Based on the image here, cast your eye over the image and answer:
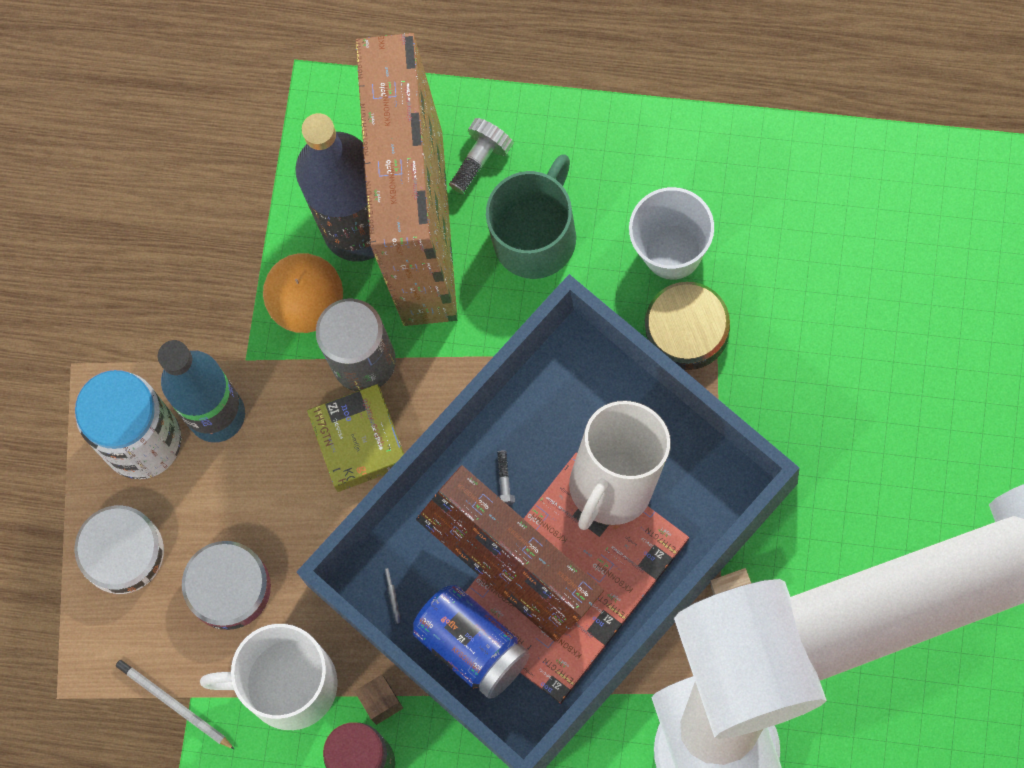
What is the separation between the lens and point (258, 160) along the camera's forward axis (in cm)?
386.8

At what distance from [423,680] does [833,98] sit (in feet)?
4.559

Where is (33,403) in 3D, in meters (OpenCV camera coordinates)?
(-0.642, 0.026, 3.805)

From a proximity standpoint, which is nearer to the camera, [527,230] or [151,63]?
[527,230]

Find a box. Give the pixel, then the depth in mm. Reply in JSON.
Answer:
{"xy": [356, 437], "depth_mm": 2841}

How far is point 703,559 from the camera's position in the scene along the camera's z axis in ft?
8.981

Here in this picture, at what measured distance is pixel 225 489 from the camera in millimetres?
2867

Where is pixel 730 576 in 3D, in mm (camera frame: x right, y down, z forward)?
(213, 188, 2771)

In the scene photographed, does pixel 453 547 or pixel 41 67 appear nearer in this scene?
pixel 453 547

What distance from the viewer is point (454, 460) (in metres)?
2.854

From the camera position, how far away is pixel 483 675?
272.7 centimetres

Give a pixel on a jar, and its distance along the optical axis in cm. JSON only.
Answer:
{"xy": [470, 641], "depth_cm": 272.6}

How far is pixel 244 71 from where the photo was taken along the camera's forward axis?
390.2 cm

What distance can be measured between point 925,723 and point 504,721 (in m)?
0.410

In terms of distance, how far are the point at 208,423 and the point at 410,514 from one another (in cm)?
22.2

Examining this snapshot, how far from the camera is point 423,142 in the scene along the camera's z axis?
266.2 cm

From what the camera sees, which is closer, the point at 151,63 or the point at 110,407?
the point at 110,407

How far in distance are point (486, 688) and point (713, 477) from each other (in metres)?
0.318

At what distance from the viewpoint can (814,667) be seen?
7.327ft
